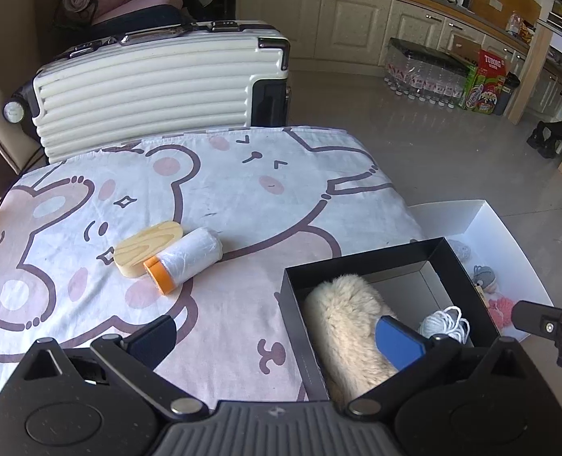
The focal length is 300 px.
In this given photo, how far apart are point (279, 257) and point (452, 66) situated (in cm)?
137.2

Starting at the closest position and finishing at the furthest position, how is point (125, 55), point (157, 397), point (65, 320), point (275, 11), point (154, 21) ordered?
point (157, 397)
point (65, 320)
point (125, 55)
point (154, 21)
point (275, 11)

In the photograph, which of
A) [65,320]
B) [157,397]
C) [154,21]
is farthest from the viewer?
[154,21]

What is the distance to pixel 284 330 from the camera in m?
0.302

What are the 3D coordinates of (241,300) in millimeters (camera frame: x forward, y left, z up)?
(322, 43, -79)

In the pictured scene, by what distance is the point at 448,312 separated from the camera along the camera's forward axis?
27.6cm

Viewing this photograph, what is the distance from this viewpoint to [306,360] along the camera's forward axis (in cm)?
23.9

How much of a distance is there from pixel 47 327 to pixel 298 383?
0.299 metres

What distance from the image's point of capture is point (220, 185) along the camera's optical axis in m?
0.443

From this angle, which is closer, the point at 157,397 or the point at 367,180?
the point at 157,397

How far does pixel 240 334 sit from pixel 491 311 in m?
0.498

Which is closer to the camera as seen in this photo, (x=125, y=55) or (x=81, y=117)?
(x=125, y=55)

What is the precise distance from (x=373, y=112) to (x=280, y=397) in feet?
3.586

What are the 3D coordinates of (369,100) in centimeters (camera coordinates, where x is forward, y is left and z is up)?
(116.2, -37.5, 54.6)

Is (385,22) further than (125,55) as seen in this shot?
Yes

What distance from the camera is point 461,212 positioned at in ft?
1.973

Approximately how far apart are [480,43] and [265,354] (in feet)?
6.516

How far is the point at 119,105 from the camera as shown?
1.462ft

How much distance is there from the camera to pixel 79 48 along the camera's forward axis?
40.9 centimetres

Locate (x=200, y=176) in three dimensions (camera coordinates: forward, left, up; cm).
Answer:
(45.7, 12.5, 8.2)

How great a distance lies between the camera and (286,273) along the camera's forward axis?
26.8 centimetres

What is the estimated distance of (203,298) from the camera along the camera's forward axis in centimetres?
31.8

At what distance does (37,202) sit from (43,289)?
0.199 meters
